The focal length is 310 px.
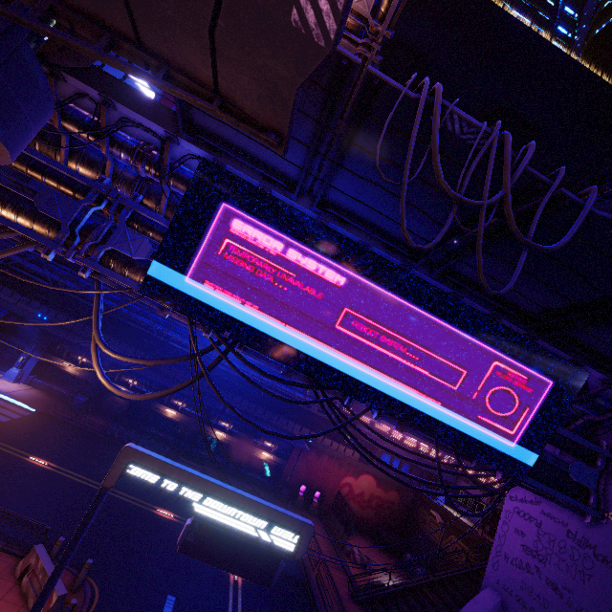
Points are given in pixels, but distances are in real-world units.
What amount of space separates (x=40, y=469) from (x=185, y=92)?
23097 mm

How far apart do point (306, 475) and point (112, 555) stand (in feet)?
64.0

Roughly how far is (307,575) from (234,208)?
22.7 metres

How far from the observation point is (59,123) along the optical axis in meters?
9.33

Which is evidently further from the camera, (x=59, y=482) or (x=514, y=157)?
(x=59, y=482)

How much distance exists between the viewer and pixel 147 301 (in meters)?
10.5

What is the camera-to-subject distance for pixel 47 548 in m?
12.9

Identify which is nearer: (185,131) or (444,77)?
(185,131)

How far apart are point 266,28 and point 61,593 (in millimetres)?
16145

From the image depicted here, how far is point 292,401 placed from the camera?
9953 mm

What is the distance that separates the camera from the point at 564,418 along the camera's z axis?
12.5 m

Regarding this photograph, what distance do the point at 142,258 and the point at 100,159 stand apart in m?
4.05

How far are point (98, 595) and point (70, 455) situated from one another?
1116 centimetres

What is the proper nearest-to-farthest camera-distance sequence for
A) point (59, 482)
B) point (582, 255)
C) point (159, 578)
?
point (582, 255) → point (159, 578) → point (59, 482)

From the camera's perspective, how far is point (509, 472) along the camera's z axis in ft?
34.5

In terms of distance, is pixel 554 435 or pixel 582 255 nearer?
pixel 582 255

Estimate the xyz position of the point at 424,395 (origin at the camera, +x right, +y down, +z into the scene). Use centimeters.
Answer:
(385, 291, 997)

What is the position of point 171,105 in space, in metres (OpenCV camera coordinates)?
(-16.74, -24.96, 38.12)

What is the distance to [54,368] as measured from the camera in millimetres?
28391

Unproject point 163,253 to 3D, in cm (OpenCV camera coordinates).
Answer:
(-414, -152, 893)

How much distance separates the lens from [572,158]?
194ft

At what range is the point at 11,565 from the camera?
37.0ft

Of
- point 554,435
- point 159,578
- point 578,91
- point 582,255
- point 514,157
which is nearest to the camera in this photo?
point 514,157
